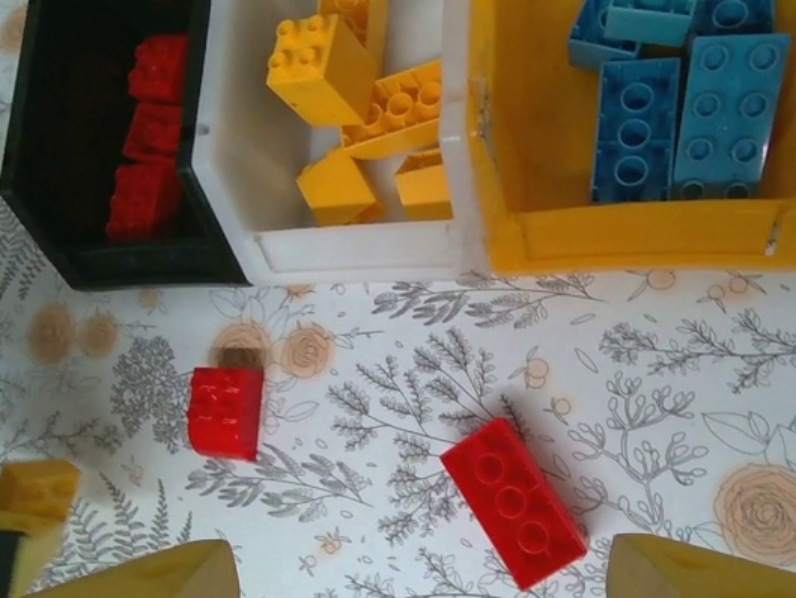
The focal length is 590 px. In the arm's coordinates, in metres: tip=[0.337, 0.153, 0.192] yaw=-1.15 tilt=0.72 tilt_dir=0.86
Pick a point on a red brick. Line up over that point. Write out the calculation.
Red brick: at (512, 505)
Where the gripper would land: (552, 497)
Offset right in the picture ≈ -0.017 m
Offset up in the picture ≈ -0.003 m
Picture right, in the arm's axes = (cos(yaw), sin(yaw)) = (cos(-1.15), sin(-1.15)) = (0.408, -0.913)
Picture up, in the arm's axes = (-sin(yaw), cos(yaw)) = (0.913, 0.408)
Move = offset right × picture right + offset up × picture up = -0.017 × (0.408, -0.913) + (-0.003) × (0.913, 0.408) = (-0.010, 0.014) m
Goal = tip + move = (0.337, 0.153) + (-0.010, 0.014) = (0.327, 0.167) m
Length of the move = √((-0.010)² + 0.014²) = 0.017 m
Lined up already (within 0.02 m)? 0.017 < 0.02, so yes
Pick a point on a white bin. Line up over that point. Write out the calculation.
White bin: at (351, 253)
Where the gripper would land: (552, 497)
Offset right in the picture ≈ -0.080 m
Offset up in the picture ≈ 0.107 m
Picture right, in the arm's axes = (cos(yaw), sin(yaw)) = (cos(-1.15), sin(-1.15)) = (0.408, -0.913)
Picture up, in the arm's axes = (-sin(yaw), cos(yaw)) = (0.913, 0.408)
Move = offset right × picture right + offset up × picture up = -0.080 × (0.408, -0.913) + 0.107 × (0.913, 0.408) = (0.065, 0.117) m
Goal = tip + move = (0.337, 0.153) + (0.065, 0.117) = (0.402, 0.270) m
Length of the move = √(0.065² + 0.117²) = 0.134 m
Lined up already (within 0.02 m)? 0.134 ≥ 0.02, so no
